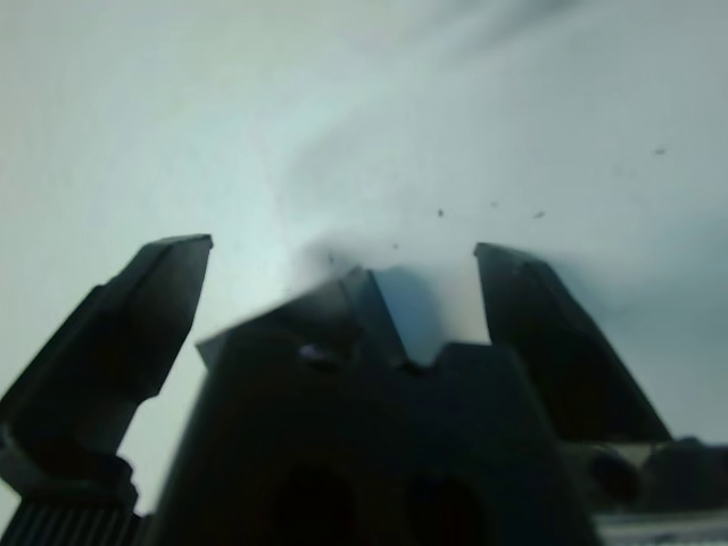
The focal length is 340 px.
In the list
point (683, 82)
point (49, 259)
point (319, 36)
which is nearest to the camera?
point (683, 82)

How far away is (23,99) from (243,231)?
0.224m

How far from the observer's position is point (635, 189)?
3.84 inches

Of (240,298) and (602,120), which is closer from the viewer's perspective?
(602,120)

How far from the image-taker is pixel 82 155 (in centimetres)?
20.7

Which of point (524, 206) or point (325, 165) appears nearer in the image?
point (524, 206)

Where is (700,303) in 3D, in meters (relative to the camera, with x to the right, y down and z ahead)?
(0.101, 0.008, 0.092)

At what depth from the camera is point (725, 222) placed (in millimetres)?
89

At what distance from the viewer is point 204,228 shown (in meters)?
0.171

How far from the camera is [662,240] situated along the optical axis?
0.096 m

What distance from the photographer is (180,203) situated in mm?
176

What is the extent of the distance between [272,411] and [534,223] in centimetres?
10.0

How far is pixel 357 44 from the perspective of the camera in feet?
0.426

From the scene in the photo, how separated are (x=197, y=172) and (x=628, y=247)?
0.592ft

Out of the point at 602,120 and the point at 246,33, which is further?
the point at 246,33

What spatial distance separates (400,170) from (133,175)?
0.155m

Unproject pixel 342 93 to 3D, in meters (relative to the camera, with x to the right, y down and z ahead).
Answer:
(-0.002, -0.073, 0.134)

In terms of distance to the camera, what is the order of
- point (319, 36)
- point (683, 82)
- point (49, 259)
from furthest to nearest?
point (49, 259)
point (319, 36)
point (683, 82)

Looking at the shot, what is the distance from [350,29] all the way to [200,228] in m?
0.113

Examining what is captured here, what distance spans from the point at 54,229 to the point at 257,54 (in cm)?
18.4

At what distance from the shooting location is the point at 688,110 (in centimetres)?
9.1

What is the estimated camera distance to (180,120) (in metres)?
0.172

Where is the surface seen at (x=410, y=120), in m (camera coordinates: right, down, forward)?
(0.023, -0.057, 0.123)
